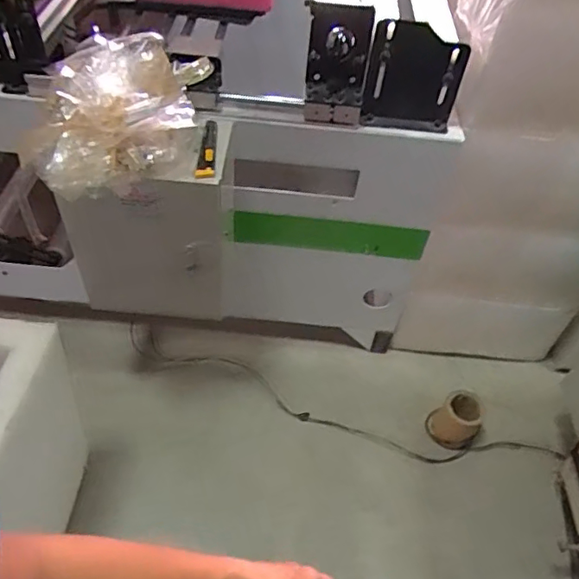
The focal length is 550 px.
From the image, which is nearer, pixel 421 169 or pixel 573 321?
pixel 421 169

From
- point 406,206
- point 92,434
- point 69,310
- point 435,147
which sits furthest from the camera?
point 69,310

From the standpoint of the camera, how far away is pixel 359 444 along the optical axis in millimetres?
1445

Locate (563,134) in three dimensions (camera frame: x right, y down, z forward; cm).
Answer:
(52.4, -29.7, 105.9)

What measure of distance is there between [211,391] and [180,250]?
532 mm

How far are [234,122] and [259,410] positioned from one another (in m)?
0.766

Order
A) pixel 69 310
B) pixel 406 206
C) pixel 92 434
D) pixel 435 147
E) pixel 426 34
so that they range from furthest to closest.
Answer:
pixel 69 310 → pixel 92 434 → pixel 406 206 → pixel 435 147 → pixel 426 34

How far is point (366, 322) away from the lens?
4.989 ft

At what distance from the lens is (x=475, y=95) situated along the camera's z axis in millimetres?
1070

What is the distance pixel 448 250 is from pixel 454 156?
278 millimetres

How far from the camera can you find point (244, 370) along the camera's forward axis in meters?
1.503

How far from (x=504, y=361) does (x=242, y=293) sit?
789 mm

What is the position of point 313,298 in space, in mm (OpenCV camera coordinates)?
(63, 24, 1459)

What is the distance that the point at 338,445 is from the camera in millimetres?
1440

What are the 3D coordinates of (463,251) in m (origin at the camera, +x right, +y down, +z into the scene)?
(0.414, -0.091, 1.312)

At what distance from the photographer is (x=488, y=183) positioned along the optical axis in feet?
3.778

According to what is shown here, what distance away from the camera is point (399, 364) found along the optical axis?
1.573 m

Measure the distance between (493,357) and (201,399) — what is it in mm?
842

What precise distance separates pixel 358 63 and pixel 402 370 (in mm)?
861

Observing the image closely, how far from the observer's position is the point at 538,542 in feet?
4.080

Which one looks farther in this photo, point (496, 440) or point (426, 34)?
point (496, 440)

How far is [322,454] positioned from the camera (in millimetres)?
1422
